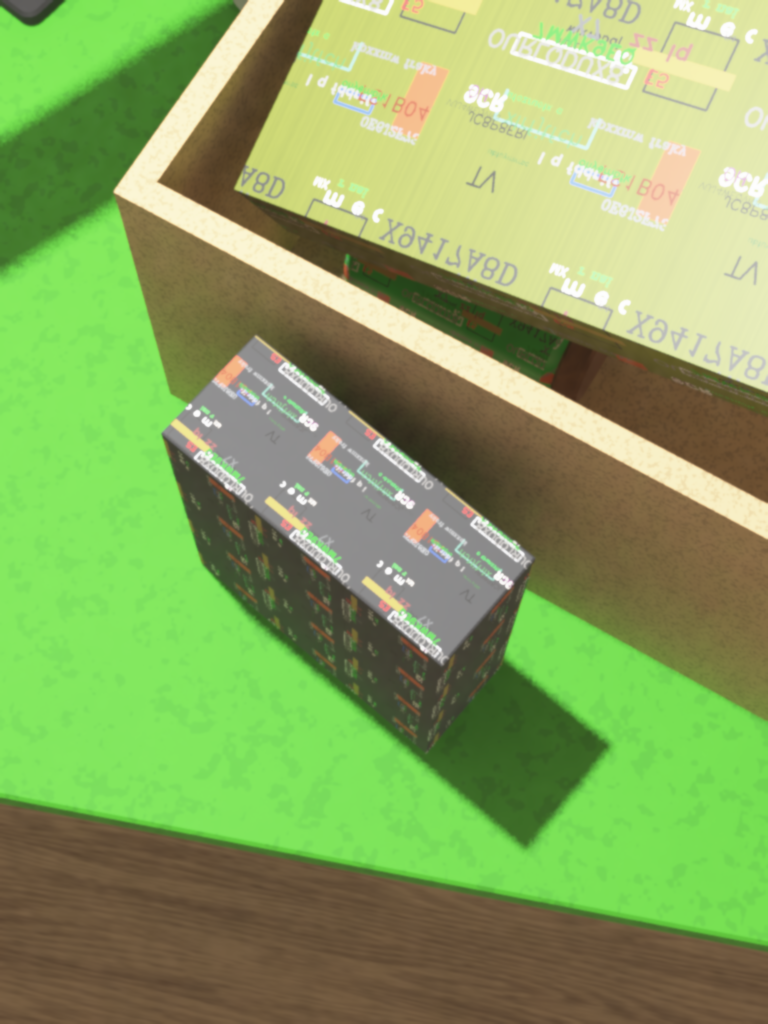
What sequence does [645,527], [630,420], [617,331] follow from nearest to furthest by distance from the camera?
[617,331] < [645,527] < [630,420]

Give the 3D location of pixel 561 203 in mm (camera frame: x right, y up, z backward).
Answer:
(71, 124, -688)

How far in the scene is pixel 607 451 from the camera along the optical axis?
68.5 centimetres

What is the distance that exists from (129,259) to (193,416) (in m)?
0.261

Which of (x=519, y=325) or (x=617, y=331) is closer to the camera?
(x=617, y=331)

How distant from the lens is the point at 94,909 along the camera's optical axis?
1525mm

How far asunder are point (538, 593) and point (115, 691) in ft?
0.733

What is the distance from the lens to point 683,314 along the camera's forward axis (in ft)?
2.162

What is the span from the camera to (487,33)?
716 millimetres

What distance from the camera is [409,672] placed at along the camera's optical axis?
2.435 feet

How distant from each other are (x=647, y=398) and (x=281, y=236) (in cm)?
21.6

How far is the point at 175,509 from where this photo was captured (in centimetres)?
90.8

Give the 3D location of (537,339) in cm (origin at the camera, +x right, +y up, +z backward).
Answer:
(7.7, 8.7, -86.3)

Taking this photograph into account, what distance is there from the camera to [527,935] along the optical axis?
4.992 ft

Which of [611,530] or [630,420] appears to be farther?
[630,420]

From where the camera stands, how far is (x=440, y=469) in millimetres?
805

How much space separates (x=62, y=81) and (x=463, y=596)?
462mm
